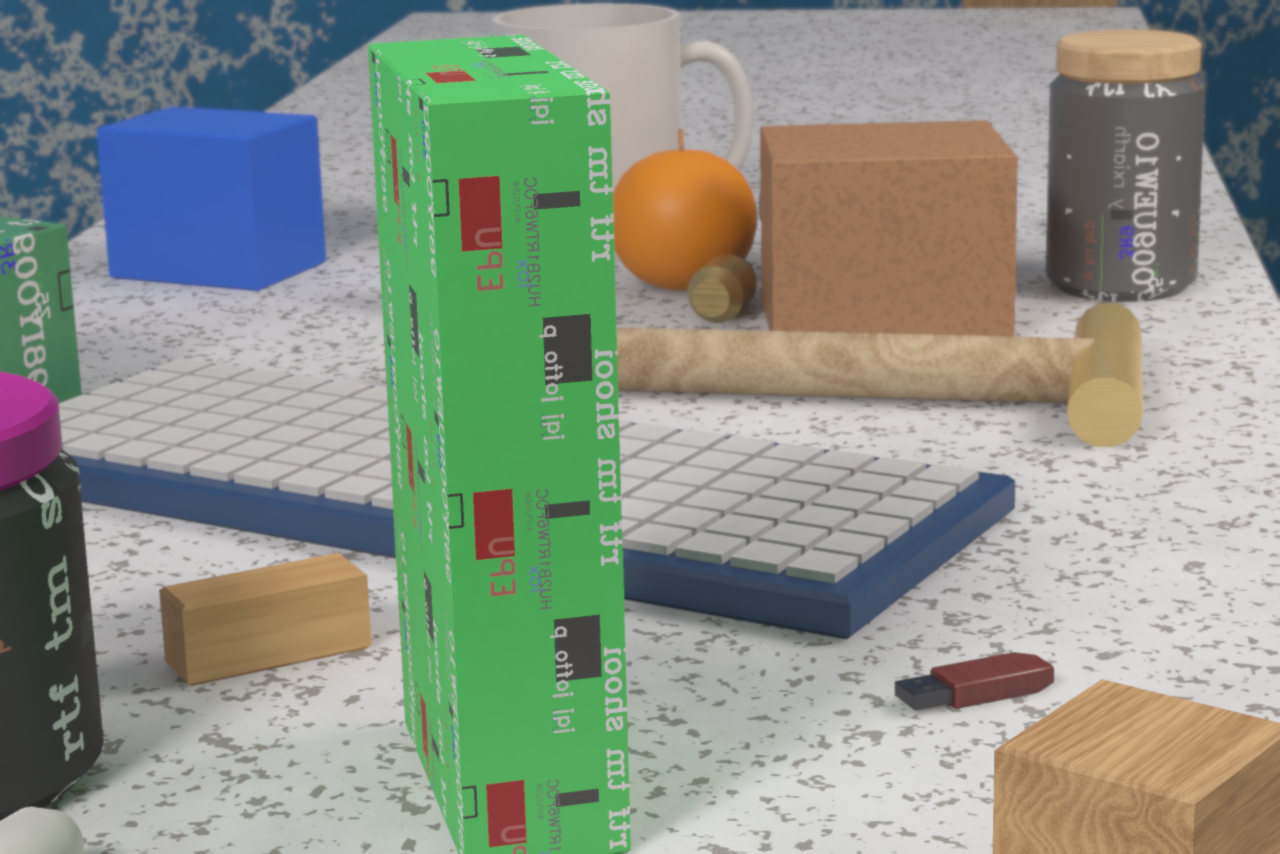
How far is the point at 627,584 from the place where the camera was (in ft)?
2.575

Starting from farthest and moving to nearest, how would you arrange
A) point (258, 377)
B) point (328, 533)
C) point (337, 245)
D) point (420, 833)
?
point (337, 245)
point (258, 377)
point (328, 533)
point (420, 833)

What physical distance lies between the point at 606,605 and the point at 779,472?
0.257 metres

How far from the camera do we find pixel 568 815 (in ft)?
2.019

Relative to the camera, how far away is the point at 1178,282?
112.8 centimetres

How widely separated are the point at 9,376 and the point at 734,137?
63.9cm

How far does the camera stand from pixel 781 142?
108.4cm

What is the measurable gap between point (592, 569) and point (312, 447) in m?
0.315

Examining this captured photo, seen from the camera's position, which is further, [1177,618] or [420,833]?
[1177,618]

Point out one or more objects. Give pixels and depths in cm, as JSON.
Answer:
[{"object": "box", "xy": [889, 228], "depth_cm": 105.2}, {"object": "jar", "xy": [1125, 165], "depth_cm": 110.6}]

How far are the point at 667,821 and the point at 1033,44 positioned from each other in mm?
1312

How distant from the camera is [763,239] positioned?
1.119 m

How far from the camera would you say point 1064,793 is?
55.3 centimetres

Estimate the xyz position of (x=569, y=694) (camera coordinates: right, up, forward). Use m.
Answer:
(-0.017, -0.064, 0.607)

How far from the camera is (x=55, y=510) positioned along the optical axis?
0.638 meters

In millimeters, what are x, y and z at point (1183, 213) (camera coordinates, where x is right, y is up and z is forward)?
(238, 94, 1120)

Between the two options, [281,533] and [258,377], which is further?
[258,377]

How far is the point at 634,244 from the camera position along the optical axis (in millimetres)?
1146
